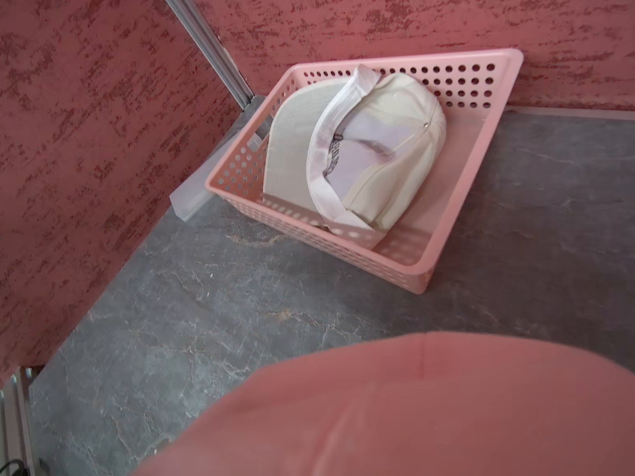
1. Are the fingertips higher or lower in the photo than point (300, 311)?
lower
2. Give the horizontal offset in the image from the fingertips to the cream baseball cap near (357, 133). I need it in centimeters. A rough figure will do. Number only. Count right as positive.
5
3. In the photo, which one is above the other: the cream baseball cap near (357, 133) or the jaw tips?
the cream baseball cap near (357, 133)
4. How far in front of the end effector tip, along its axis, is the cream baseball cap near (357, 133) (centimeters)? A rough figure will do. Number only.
33
